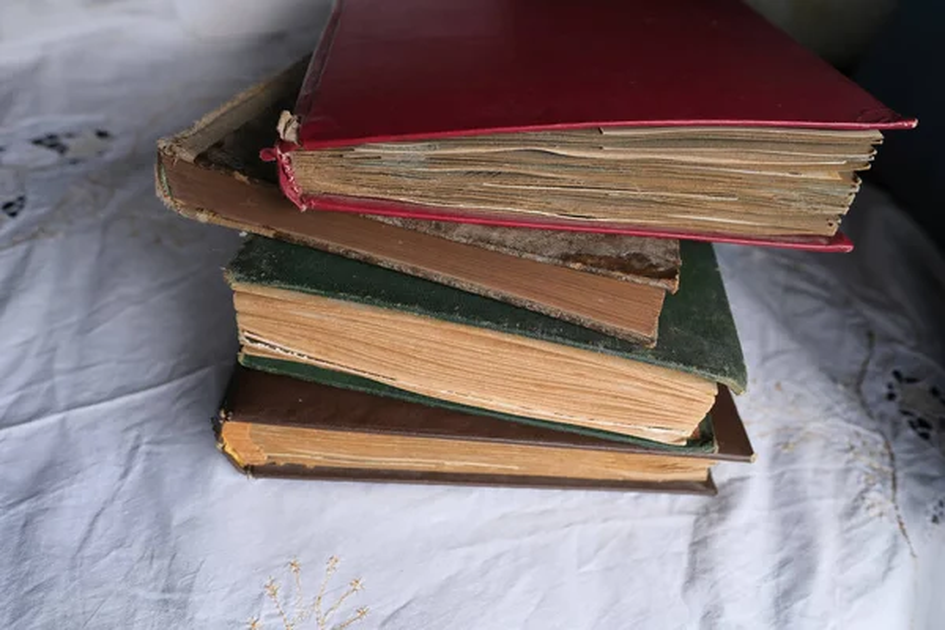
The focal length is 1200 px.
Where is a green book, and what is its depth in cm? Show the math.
Pixel: (487, 342)
Edges: (237, 309), (742, 380)
Span in the image = √((742 - 237)² + (380 - 309)²) = 510 px
Actual span ≈ 12.6 cm
Depth = focal length · actual span / span in the image = 1200 · 12.6 / 510 = 29.6 cm
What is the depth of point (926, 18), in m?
0.393
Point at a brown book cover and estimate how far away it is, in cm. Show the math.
Pixel: (438, 429)
Edges: (221, 419), (750, 457)
Span in the image = √((750 - 221)² + (457 - 419)²) = 530 px
Actual span ≈ 13.6 cm
Depth = focal length · actual span / span in the image = 1200 · 13.6 / 530 = 30.8 cm
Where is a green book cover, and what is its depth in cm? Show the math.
Pixel: (426, 298)
Edges: (232, 265), (737, 340)
Span in the image = √((737 - 232)² + (340 - 265)²) = 511 px
Actual span ≈ 12.3 cm
Depth = focal length · actual span / span in the image = 1200 · 12.3 / 511 = 28.9 cm
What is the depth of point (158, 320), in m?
0.353
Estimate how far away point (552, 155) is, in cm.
27.6
